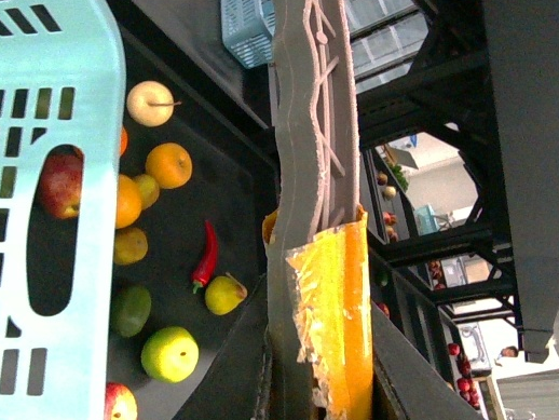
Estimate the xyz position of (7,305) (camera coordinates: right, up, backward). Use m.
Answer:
(-0.166, -0.058, -0.257)

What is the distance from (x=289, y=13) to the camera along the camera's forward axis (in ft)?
0.274

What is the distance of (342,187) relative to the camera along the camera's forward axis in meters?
0.079

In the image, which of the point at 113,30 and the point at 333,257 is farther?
the point at 113,30

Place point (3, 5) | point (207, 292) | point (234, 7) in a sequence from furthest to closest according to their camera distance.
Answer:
point (234, 7), point (207, 292), point (3, 5)

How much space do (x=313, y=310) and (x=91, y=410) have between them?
0.224 meters

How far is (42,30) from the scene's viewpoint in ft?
0.860

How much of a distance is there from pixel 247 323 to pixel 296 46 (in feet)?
0.172

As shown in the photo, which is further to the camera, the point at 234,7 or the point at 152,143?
the point at 234,7

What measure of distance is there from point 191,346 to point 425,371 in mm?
625

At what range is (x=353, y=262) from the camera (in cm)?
7.3

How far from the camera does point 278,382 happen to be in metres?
0.073

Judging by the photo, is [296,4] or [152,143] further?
[152,143]

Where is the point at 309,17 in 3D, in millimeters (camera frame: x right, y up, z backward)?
(6, 37, -82)

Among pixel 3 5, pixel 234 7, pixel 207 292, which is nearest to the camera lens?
pixel 3 5

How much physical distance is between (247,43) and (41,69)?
102.8 centimetres

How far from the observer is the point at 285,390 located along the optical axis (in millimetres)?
71

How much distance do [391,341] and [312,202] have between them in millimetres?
28

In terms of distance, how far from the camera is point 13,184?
0.286 metres

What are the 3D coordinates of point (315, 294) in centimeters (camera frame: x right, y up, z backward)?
(0.6, -1.3, -6.9)

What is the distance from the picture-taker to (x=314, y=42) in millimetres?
82

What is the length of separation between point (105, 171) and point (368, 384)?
241 millimetres

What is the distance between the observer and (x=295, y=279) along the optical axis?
6.8 centimetres
